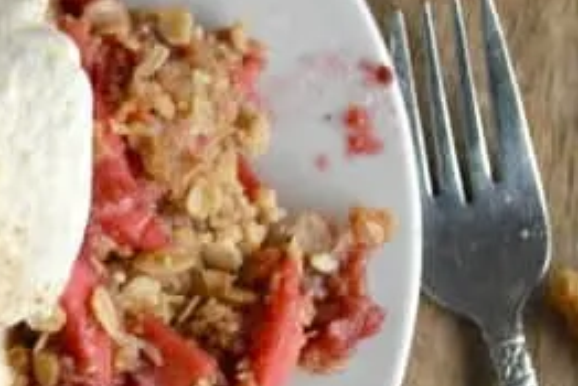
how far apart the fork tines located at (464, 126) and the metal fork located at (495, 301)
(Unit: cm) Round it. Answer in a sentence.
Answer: I'd say 3 cm.
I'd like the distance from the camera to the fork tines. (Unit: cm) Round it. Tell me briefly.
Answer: About 60 cm from the camera.
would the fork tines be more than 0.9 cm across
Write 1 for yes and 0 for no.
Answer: 1
